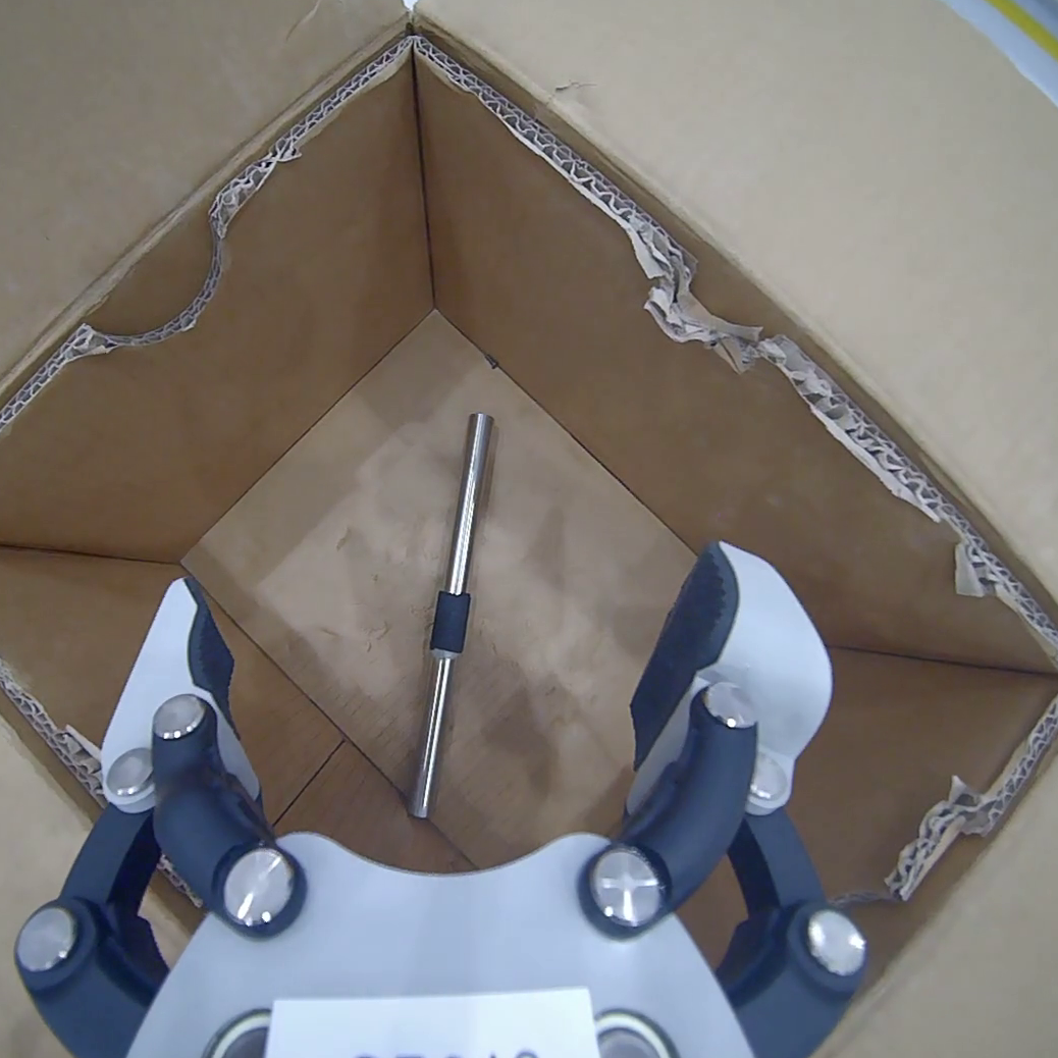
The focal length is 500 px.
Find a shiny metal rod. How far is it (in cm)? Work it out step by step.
Position in the image: (477, 429)
Edge pixels: (421, 818), (479, 413)
Apparent span = sqrt((479 - 421)^2 + (818 - 413)^2) = 409 px
Real span ≈ 22.9 cm
Distance from the camera = focal length * real span / apparent span = 500 * 22.9 / 409 = 28.0 cm
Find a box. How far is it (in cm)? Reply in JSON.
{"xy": [215, 272], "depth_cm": 17.4}
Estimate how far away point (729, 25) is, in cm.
15.2
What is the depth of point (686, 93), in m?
0.15
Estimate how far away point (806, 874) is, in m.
0.08
